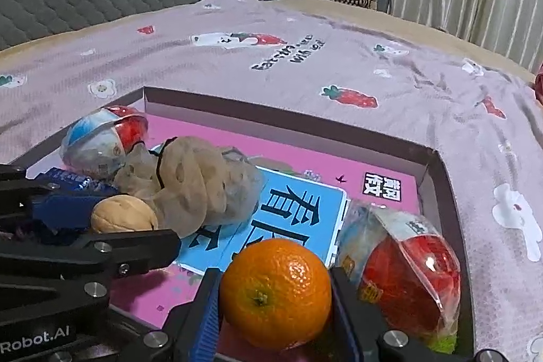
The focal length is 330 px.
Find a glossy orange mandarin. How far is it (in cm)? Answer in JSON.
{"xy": [275, 293], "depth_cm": 9.6}
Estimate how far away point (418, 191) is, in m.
0.257
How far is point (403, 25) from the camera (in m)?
1.146
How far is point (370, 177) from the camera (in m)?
0.267
